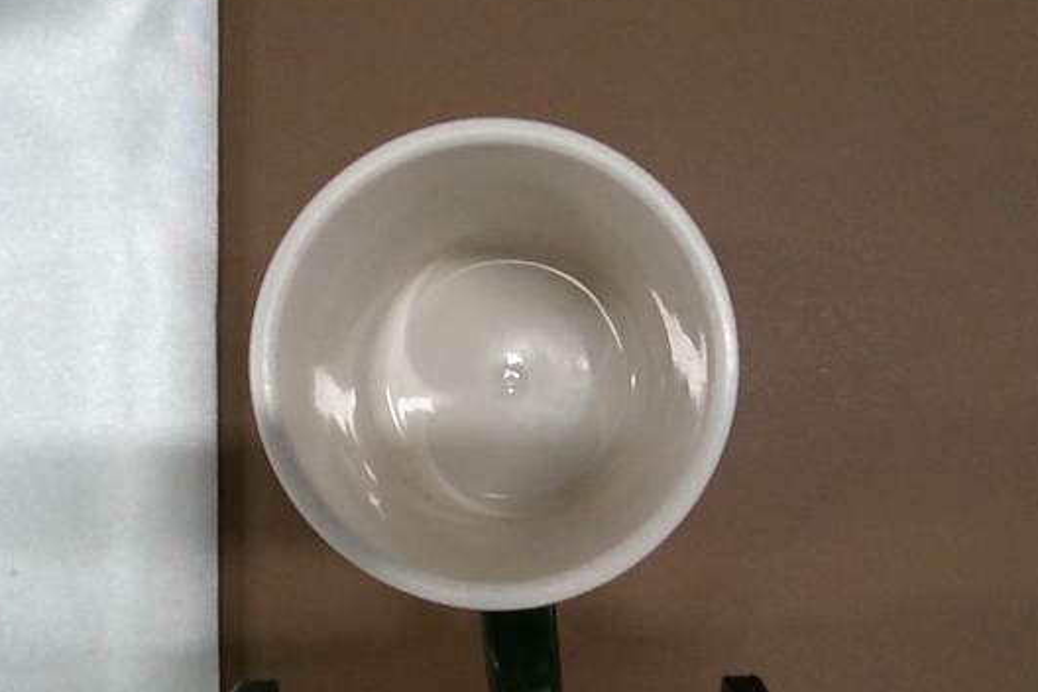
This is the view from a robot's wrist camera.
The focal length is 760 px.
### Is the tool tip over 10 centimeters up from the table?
No

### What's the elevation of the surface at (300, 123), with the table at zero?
0.0 centimeters

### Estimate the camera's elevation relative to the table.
23.5 centimeters

